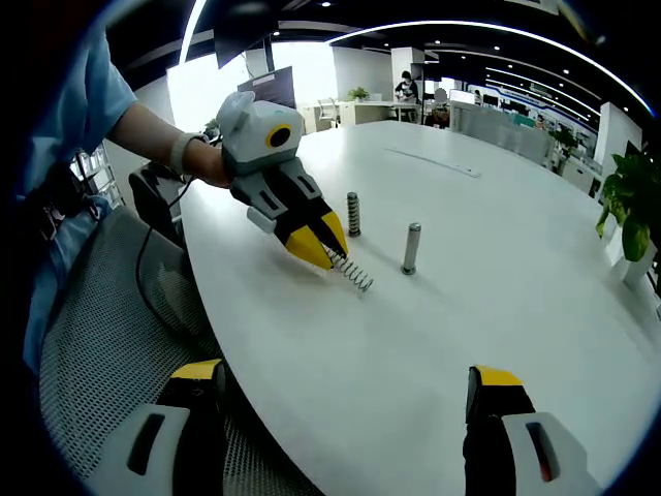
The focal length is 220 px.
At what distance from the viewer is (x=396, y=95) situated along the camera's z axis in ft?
10.46

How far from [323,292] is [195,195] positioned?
517 millimetres

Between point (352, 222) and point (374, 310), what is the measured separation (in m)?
0.12

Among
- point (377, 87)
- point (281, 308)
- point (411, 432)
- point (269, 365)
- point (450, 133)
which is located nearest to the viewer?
point (411, 432)

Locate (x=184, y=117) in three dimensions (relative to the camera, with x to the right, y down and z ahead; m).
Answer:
(-2.734, -2.549, 2.408)

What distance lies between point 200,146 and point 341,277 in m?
0.23

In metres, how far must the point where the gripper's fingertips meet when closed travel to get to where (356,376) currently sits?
0.04

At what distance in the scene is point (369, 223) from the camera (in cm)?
30.1

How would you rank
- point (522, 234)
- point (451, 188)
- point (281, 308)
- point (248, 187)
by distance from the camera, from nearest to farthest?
point (248, 187) < point (281, 308) < point (522, 234) < point (451, 188)

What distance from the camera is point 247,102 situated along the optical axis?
0.482 ft

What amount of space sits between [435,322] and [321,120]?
15.478 feet

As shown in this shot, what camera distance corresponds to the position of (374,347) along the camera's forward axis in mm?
173

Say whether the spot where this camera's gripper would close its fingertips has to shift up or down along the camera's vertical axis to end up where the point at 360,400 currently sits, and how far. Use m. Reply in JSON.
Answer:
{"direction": "down", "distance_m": 0.041}

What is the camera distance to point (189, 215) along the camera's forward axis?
0.40 meters

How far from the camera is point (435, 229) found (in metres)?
0.28

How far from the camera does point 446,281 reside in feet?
0.71

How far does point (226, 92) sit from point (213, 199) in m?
3.94

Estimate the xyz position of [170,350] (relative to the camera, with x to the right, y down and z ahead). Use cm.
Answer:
(-17.2, 8.8, 15.8)

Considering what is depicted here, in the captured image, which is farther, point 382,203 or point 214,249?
point 382,203

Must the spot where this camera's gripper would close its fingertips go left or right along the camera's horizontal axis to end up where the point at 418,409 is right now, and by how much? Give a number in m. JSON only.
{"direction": "right", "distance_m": 0.054}

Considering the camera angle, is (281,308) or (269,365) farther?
(281,308)

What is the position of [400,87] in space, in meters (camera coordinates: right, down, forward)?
(1.105, -3.300, 2.996)

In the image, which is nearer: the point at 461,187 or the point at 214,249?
the point at 214,249

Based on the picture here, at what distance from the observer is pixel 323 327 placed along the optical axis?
0.19 meters

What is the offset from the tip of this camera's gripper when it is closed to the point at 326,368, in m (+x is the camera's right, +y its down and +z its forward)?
(-0.016, 0.023, 0.037)

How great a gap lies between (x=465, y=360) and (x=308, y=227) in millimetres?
186

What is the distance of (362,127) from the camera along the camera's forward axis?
2.974 feet
